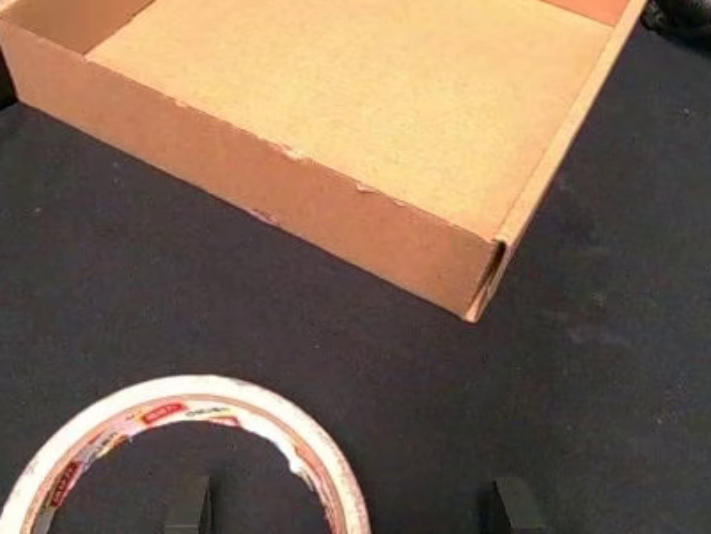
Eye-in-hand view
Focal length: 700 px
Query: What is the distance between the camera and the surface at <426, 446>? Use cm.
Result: 19.8
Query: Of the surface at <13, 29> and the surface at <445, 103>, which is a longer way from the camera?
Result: surface at <445, 103>
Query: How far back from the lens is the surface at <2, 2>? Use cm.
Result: 24.2
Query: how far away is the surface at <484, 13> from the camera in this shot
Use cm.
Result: 33.3
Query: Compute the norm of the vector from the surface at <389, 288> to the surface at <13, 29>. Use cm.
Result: 15.7
